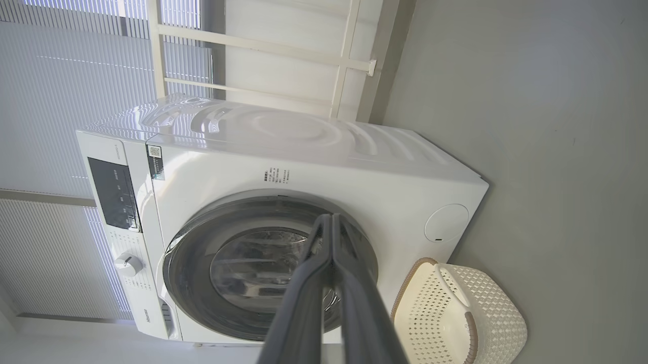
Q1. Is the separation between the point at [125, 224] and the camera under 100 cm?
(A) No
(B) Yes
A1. (B)

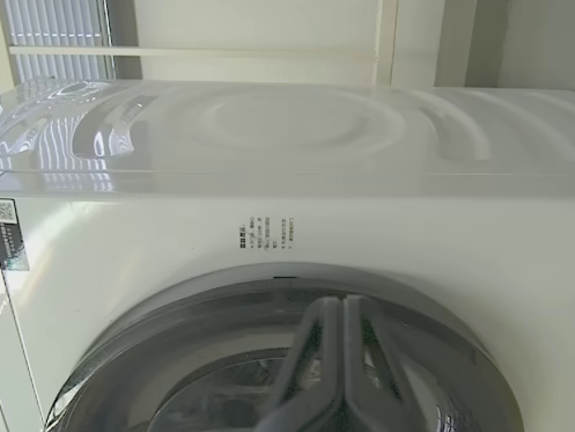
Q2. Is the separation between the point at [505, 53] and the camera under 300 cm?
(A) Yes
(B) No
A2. (A)

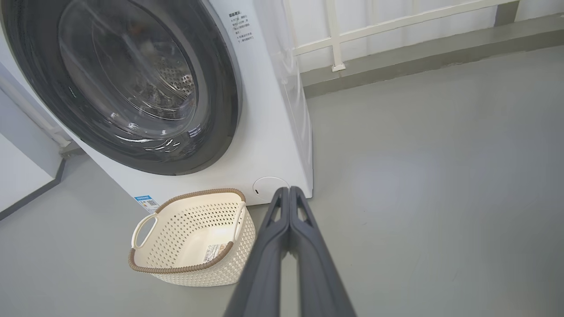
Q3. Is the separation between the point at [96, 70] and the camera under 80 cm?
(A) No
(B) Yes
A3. (B)

